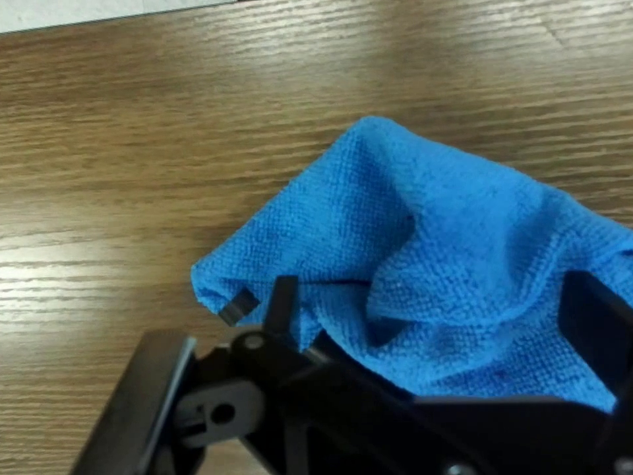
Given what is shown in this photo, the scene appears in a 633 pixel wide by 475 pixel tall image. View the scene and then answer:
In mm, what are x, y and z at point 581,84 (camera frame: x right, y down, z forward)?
(95, -55, 168)

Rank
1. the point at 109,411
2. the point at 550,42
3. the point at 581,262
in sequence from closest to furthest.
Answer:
1. the point at 109,411
2. the point at 581,262
3. the point at 550,42

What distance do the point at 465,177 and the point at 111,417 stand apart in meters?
0.111

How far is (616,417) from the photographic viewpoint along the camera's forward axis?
76mm

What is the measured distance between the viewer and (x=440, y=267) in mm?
136

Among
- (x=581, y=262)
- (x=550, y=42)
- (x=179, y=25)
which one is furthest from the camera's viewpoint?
(x=179, y=25)

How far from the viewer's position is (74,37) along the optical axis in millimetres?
201

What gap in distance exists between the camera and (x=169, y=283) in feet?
0.705

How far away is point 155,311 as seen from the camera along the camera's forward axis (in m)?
0.219

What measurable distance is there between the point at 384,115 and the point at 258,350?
10.9 cm

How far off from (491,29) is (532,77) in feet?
0.075

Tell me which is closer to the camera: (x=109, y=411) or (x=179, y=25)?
(x=109, y=411)

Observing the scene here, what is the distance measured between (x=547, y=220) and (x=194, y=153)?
0.136 m

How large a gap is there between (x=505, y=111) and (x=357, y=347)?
0.102 metres

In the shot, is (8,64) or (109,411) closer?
(109,411)

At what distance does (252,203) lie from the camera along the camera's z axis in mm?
200

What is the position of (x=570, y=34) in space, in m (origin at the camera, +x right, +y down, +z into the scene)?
(0.090, -0.072, 0.166)

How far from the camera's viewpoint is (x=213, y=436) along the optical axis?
11.6 cm

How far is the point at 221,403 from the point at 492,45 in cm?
14.9

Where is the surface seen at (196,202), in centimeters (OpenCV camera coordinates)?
(-4.9, -1.4, 20.5)

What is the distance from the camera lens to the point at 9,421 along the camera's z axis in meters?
0.247

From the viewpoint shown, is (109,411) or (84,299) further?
(84,299)

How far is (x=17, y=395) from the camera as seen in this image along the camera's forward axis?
9.54 inches
